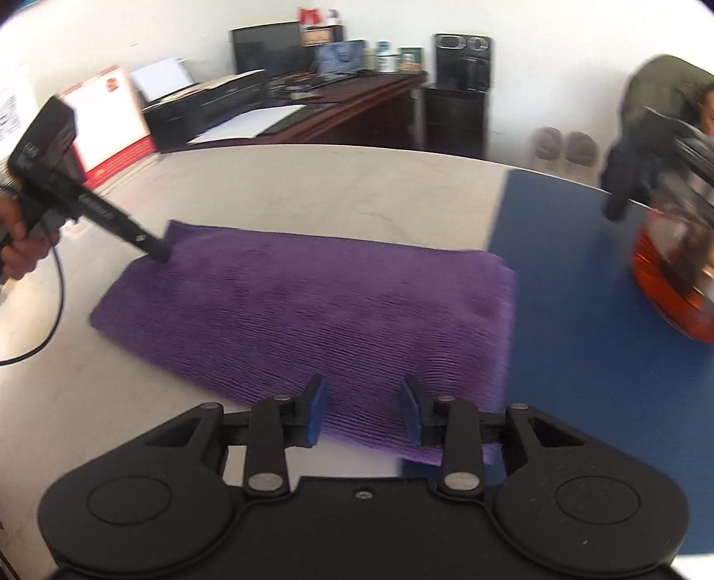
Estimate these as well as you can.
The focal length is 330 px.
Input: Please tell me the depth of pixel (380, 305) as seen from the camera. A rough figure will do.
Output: 8 inches
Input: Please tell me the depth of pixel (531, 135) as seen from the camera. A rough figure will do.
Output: 52 inches
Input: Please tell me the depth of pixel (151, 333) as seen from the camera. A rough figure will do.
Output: 8 inches
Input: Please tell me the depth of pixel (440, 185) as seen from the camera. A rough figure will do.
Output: 13 inches
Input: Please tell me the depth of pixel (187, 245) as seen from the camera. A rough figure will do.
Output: 11 inches
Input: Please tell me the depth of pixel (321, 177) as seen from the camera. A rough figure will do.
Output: 14 inches
